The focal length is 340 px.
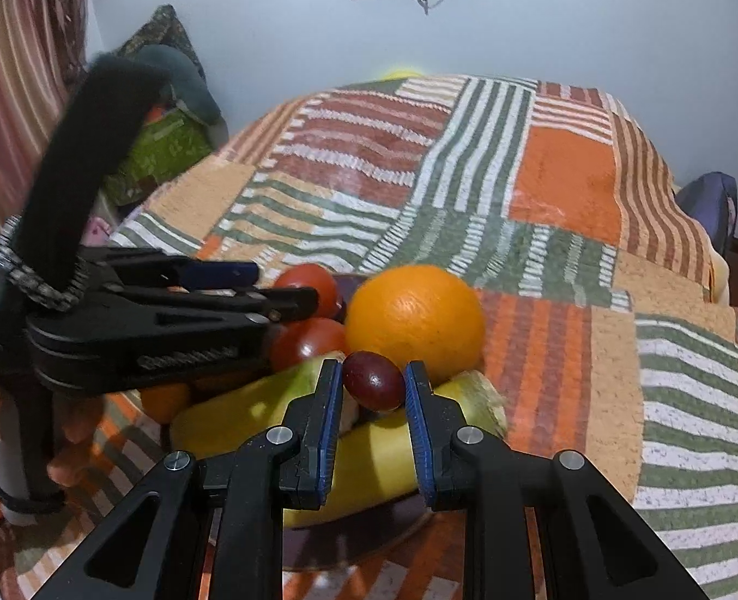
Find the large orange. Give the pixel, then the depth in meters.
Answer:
(417, 324), 0.137 meters

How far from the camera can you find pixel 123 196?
1199mm

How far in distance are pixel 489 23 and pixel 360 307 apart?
1137 millimetres

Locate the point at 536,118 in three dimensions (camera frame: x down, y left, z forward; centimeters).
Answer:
(-23.6, -22.0, 35.7)

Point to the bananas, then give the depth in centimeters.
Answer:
[380,453], 12.8 centimeters

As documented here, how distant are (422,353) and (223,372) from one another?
0.255 feet

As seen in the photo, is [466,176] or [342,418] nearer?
[342,418]

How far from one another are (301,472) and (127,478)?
7.57 inches

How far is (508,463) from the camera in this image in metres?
0.066

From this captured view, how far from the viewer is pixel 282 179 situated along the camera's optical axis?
0.361 metres

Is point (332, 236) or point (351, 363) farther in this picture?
point (332, 236)

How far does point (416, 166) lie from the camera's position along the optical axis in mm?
353

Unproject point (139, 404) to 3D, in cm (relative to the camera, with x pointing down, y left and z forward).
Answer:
(7.8, 16.8, 19.8)

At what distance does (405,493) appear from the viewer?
131mm

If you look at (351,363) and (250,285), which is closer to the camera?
(351,363)

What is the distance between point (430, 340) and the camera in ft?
0.447

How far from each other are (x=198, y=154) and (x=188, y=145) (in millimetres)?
78

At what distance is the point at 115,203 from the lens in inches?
49.00

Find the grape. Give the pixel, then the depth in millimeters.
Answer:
[373,380], 118 millimeters

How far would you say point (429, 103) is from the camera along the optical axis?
1.311 feet
